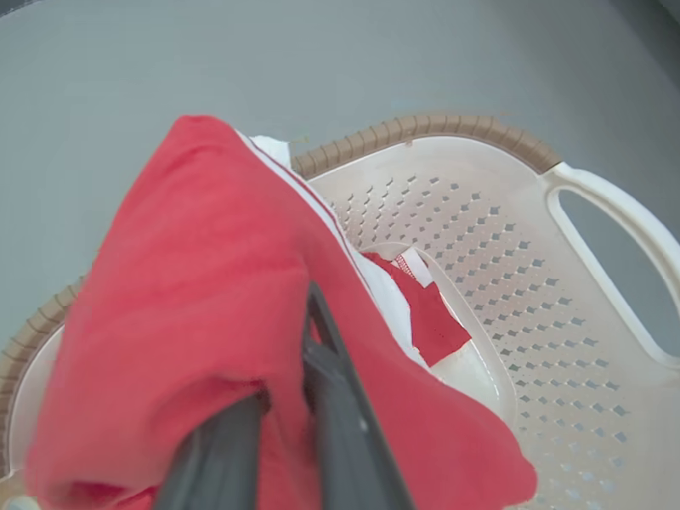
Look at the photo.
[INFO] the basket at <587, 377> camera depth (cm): 24.0
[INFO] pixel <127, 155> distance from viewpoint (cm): 34.1
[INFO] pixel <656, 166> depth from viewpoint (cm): 41.1
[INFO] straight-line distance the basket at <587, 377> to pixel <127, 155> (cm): 37.0
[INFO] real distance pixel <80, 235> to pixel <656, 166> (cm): 51.5
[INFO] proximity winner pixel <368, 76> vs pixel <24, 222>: pixel <24, 222>
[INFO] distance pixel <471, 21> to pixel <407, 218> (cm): 24.7
